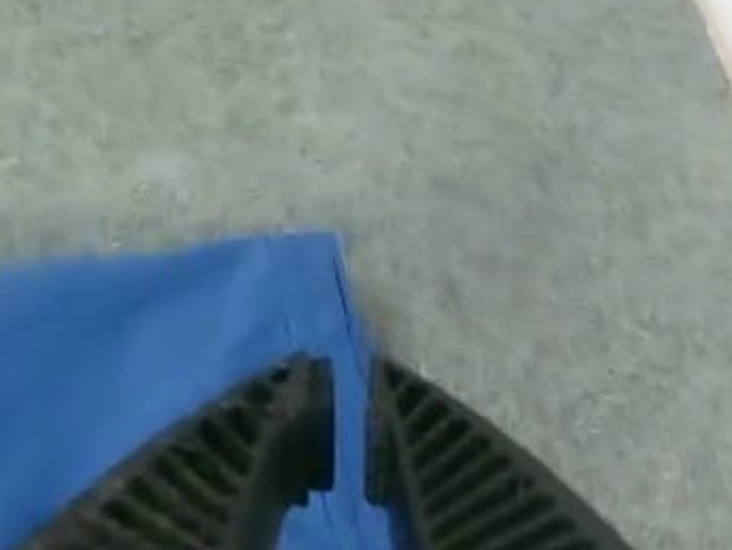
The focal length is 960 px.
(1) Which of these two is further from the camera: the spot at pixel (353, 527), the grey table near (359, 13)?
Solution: The grey table near (359, 13)
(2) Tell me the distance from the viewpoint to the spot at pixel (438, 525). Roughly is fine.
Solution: 10 centimetres
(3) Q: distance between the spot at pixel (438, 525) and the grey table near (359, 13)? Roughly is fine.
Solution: 32 centimetres
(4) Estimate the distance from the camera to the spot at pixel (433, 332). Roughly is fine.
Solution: 35 centimetres
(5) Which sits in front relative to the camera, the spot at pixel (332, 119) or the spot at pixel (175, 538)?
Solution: The spot at pixel (175, 538)
